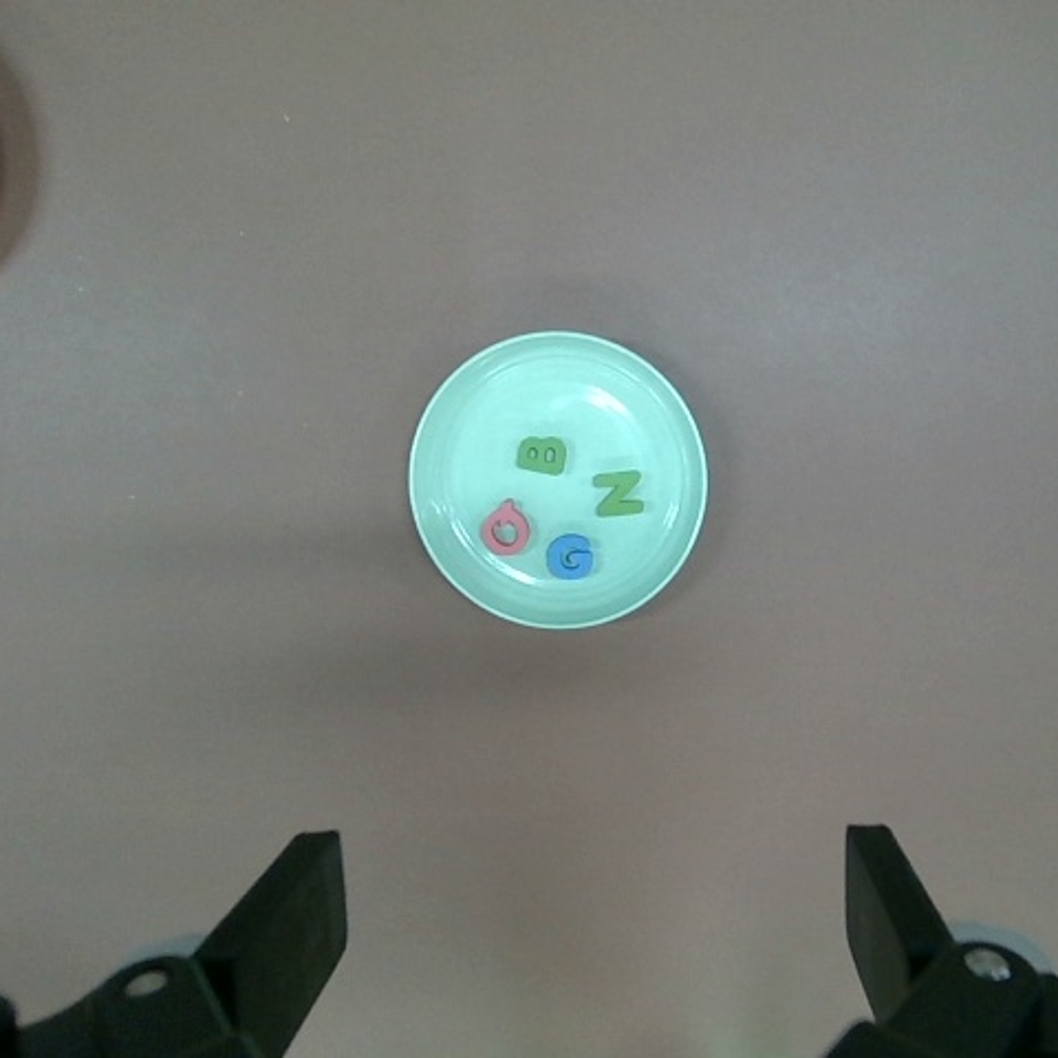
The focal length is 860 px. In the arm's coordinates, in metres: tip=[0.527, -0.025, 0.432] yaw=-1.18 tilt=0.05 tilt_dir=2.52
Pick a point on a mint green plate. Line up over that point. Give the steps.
Mint green plate: pixel (444, 417)
Going straight down, the gripper lands at: (653, 531)
Gap right in the picture ≈ -0.139 m
Gap up in the picture ≈ 0.079 m
Picture right, in the arm's axes = (cos(yaw), sin(yaw)) = (cos(-1.18), sin(-1.18)) = (0.381, -0.925)
Picture up, in the arm's axes = (-sin(yaw), cos(yaw)) = (0.925, 0.381)
Move = gap right · picture right + gap up · picture up = -0.139 · (0.381, -0.925) + 0.079 · (0.925, 0.381) = (0.020, 0.159) m
Target = tip + move = (0.527, -0.025) + (0.020, 0.159) = (0.547, 0.134) m
Distance to move = √(0.020² + 0.159²) = 0.160 m
Lined up to begin with (within 0.02 m)? 0.160 ≥ 0.02, so no
